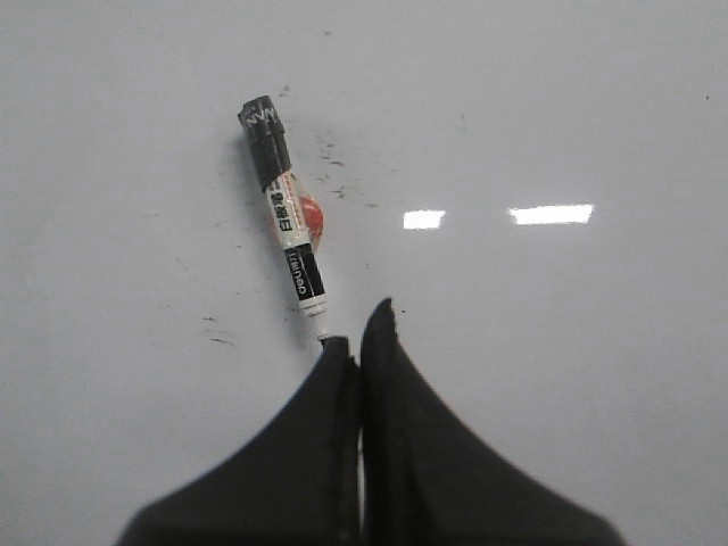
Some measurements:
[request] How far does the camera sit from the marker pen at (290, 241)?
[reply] about 29.0 centimeters
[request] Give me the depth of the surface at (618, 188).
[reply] about 31.2 centimeters
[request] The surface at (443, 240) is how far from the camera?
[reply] about 31.4 centimeters
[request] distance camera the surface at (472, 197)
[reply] about 31.5 centimeters
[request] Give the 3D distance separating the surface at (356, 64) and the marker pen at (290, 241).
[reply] about 11.2 centimeters
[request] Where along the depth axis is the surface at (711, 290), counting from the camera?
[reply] about 30.5 centimeters
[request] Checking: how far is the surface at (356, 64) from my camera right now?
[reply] about 32.0 centimeters
